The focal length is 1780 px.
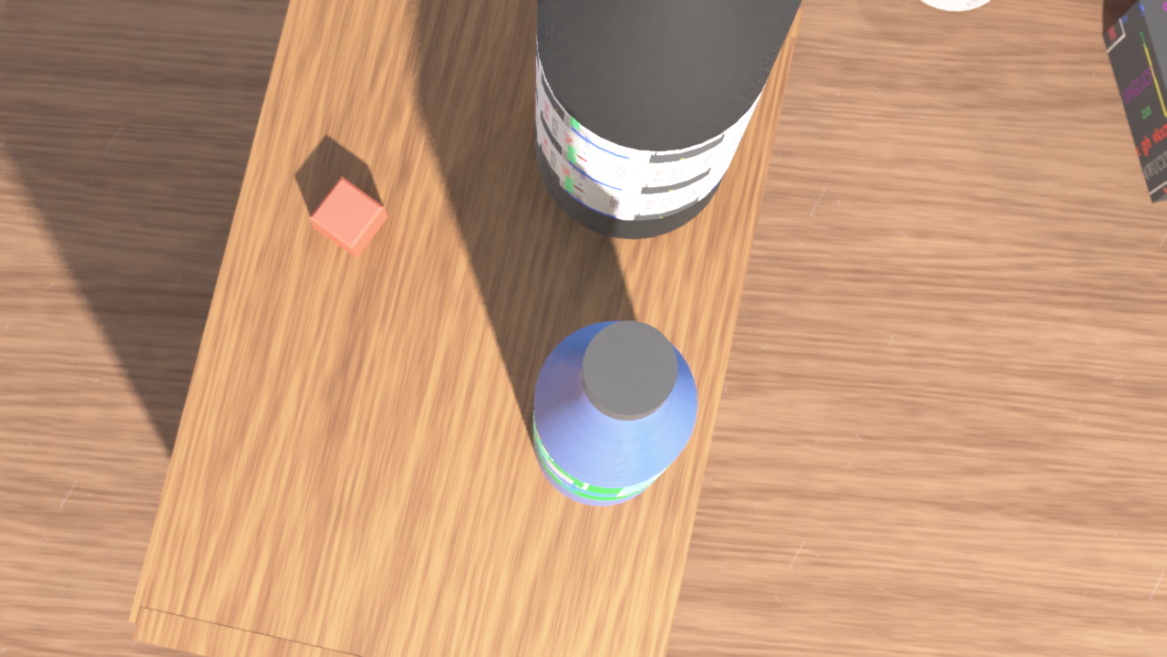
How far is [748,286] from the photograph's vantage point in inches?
47.32

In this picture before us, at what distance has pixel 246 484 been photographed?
2.555 feet

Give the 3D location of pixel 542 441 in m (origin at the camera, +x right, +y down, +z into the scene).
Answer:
(-0.015, 0.042, 0.661)

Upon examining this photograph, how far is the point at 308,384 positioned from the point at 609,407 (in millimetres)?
264

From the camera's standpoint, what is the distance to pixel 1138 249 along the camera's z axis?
3.984 feet

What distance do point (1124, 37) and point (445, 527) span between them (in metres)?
0.66

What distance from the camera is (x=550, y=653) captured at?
77.1cm

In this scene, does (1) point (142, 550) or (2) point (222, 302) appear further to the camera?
(1) point (142, 550)

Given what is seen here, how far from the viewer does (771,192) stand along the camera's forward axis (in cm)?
121.3

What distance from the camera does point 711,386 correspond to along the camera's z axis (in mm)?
792

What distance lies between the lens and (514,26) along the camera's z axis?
0.81 m

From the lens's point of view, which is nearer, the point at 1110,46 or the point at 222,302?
the point at 222,302

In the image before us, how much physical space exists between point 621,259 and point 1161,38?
532mm

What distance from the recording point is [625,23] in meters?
0.55

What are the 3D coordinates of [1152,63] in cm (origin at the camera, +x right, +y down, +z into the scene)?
(37.3, -17.4, 116.4)
